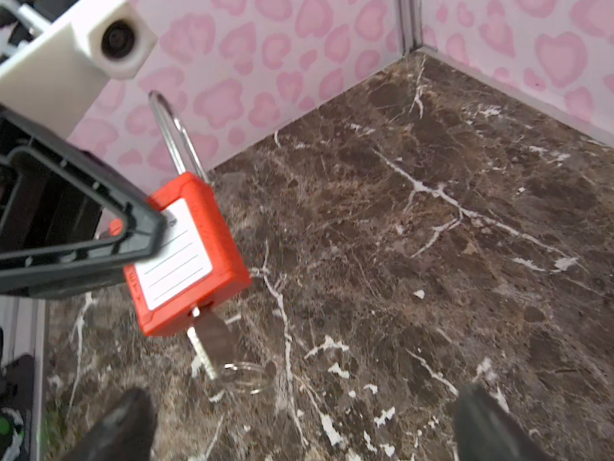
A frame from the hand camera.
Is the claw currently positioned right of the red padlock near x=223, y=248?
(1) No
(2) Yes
(2)
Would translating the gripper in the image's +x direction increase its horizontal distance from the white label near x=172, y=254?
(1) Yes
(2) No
(1)
